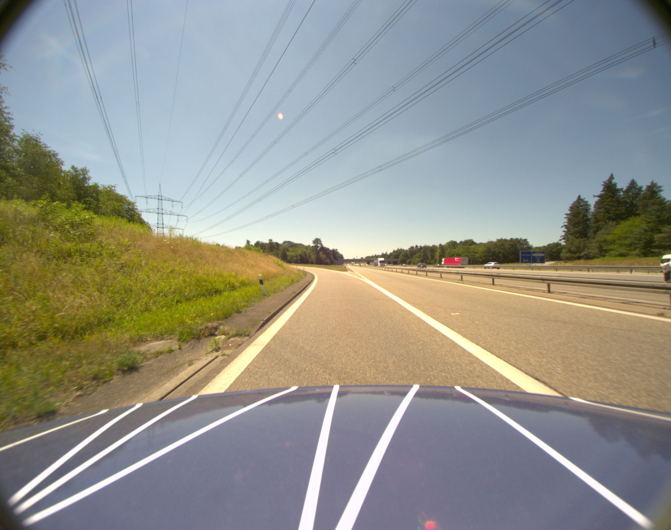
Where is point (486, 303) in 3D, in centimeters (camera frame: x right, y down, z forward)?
(594, 143, 933)

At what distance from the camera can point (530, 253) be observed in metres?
75.4

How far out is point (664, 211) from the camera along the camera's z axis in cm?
6458

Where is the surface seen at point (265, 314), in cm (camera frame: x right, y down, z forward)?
(-223, 146, 738)

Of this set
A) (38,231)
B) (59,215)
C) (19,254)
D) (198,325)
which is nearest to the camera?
(198,325)

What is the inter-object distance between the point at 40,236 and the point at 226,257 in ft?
40.4

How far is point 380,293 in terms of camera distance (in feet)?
45.3

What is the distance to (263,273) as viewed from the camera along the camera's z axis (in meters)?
18.1

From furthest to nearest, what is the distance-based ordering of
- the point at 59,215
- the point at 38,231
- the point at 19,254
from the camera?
the point at 59,215 → the point at 38,231 → the point at 19,254

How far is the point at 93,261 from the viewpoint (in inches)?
285

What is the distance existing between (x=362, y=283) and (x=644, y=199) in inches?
4738

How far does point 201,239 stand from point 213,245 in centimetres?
153

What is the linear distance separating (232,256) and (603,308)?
22.6 metres

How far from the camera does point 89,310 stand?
5059 mm

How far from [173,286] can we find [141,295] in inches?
66.2

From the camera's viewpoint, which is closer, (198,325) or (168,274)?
(198,325)

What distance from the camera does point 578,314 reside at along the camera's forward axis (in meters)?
7.31

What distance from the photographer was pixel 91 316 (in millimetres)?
4976

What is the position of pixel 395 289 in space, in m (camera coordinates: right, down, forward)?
(3.88, 1.44, 15.49)

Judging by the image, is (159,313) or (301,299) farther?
(301,299)

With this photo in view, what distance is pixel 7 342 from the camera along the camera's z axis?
3.66m

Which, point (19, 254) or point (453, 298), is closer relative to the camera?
point (19, 254)

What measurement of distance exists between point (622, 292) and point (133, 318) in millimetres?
14058
